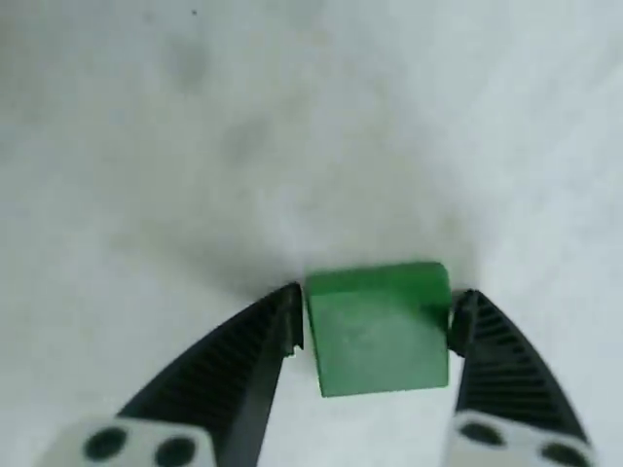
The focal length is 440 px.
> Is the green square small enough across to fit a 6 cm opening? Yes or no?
yes
